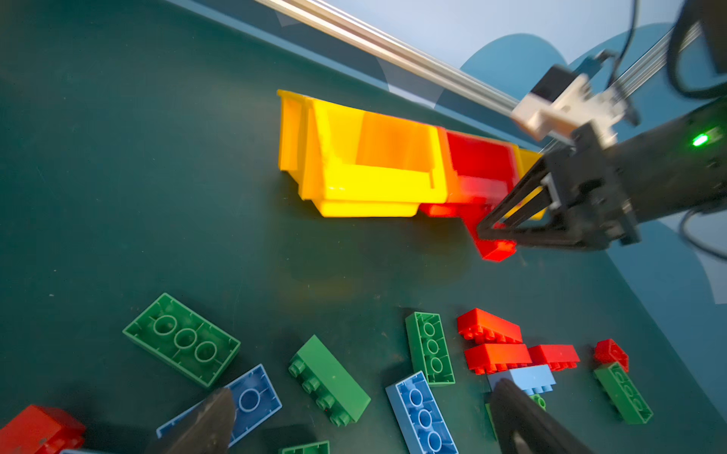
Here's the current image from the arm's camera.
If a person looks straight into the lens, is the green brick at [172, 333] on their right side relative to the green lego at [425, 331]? yes
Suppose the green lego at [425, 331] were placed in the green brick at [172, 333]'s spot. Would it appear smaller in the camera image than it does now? no
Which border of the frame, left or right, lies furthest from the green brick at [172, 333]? right
